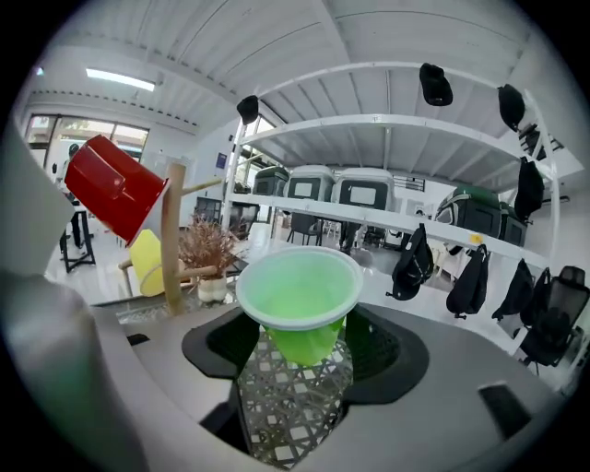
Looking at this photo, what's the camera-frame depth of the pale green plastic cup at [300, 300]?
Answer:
100 mm
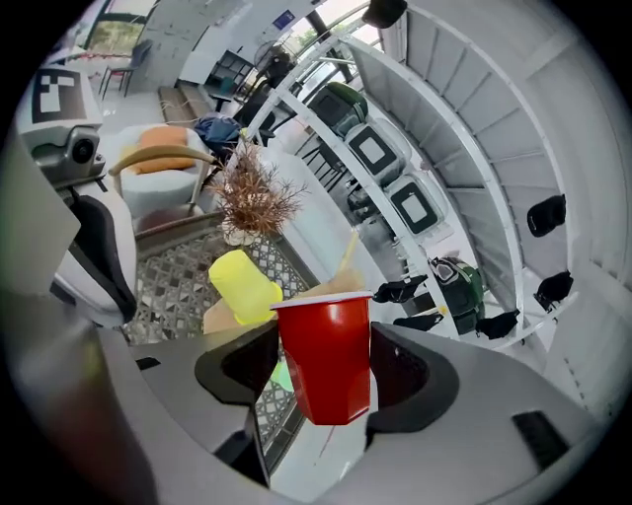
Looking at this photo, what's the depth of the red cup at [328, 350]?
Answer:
69 mm
